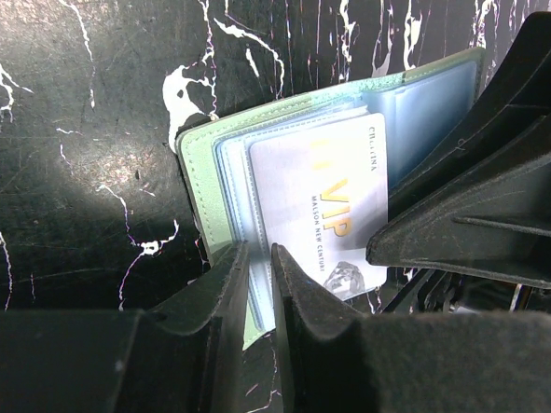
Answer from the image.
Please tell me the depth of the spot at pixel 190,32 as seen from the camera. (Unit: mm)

That's 117 mm.

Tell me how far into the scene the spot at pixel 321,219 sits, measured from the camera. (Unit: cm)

Somewhere near 15.2 cm.

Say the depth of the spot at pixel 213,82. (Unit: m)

I'd estimate 0.127 m.

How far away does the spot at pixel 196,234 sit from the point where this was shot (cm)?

Roughly 13.6 cm.

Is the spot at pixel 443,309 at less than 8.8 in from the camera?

No

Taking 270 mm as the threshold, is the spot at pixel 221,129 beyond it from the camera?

No

